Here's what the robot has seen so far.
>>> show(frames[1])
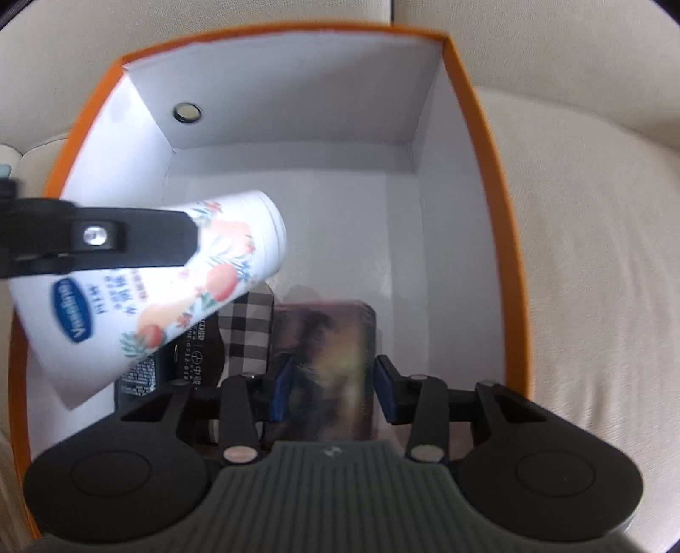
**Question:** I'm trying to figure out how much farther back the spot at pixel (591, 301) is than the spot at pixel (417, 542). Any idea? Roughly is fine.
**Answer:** approximately 164 millimetres

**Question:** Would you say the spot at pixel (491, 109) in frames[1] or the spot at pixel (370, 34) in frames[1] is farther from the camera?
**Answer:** the spot at pixel (491, 109) in frames[1]

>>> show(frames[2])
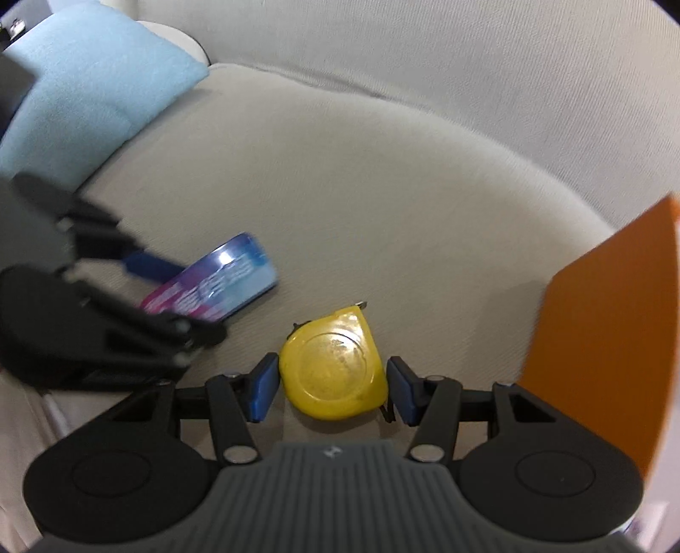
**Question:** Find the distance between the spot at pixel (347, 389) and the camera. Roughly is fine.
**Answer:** approximately 124 millimetres

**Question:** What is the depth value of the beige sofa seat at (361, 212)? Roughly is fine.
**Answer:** approximately 230 millimetres

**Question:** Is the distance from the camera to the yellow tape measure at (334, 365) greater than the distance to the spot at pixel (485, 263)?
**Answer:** no

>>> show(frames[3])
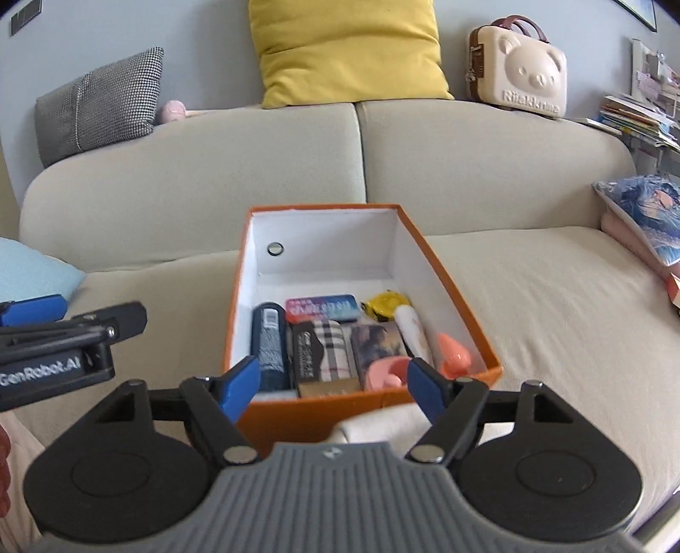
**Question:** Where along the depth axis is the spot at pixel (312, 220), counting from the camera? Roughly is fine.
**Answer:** approximately 418 millimetres

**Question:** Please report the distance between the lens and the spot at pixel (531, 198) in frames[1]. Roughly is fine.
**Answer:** approximately 230 millimetres

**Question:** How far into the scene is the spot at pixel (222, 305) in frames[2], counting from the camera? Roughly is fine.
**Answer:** approximately 173 millimetres

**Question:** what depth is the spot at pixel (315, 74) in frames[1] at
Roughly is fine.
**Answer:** approximately 179 millimetres

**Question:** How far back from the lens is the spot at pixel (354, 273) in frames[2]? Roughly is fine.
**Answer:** approximately 212 millimetres

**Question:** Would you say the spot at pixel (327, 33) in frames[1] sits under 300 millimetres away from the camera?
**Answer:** yes

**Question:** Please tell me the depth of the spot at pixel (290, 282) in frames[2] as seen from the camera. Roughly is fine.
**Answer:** approximately 210 millimetres

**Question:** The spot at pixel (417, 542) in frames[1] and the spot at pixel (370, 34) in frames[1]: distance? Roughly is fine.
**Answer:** approximately 222 millimetres

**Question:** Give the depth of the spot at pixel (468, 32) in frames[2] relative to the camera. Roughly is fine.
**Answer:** approximately 195 millimetres

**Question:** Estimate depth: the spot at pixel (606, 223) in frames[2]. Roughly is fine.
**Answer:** approximately 235 millimetres

